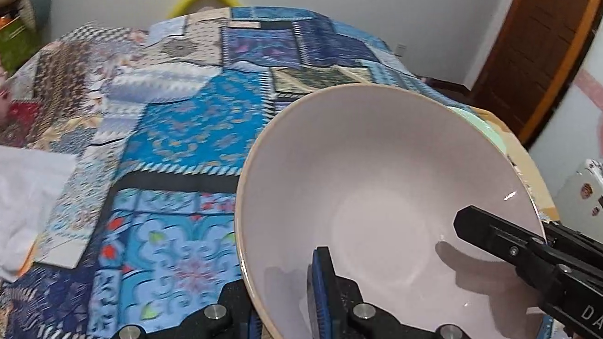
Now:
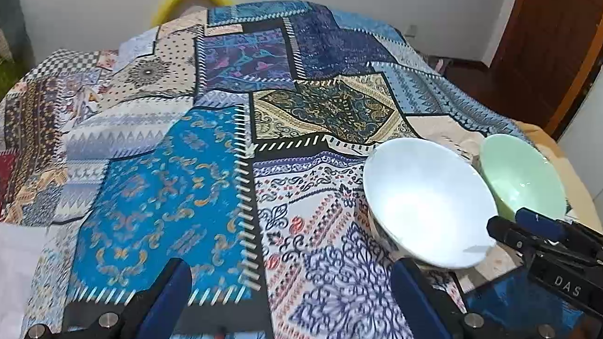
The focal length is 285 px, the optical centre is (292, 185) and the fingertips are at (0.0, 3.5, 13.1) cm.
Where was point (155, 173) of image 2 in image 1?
[202, 101]
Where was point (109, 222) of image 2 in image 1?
[165, 126]
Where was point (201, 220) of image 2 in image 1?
[238, 130]
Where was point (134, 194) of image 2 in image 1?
[185, 111]
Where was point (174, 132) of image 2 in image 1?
[214, 81]
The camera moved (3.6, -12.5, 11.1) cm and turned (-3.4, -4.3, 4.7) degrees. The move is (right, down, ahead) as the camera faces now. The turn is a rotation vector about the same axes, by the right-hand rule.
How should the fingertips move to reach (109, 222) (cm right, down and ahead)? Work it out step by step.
In image 1: (165, 126)
Lens distortion: too large to triangulate
Depth: about 24.3 cm
Right of the camera: about -18.3 cm
Down from the camera: about 3.7 cm
Offset = (right, down, depth) - fingertips = (-18.3, 3.7, 24.3) - (0.0, 3.5, 13.1) = (-18.3, 0.2, 11.2) cm
Between the fingers? no
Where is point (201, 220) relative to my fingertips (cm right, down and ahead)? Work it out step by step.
In image 1: (238, 130)
Lens distortion: small
Corrected for the turn = (238, 130) rotated by (3.4, 4.3, -4.7) degrees = (254, 117)
Parallax in y = 117 - 220 = -103 px
Pixels from centre = 117 - 185 = -68 px
Depth = (focal length * move down - pixels from centre * move ahead) / parallax = (285 * (-12.5) - (-68) * 11.1) / (-103) = (-3562.5 - (-754.8)) / (-103) = -2807.7 / (-103) = 27.3 cm
Right of the camera: about -9.0 cm
Down from the camera: about 3.5 cm
Offset = (right, down, depth) - fingertips = (-9.0, 3.5, 27.3) - (0.0, 3.5, 13.1) = (-9.0, 0.0, 14.2) cm
Between the fingers? no
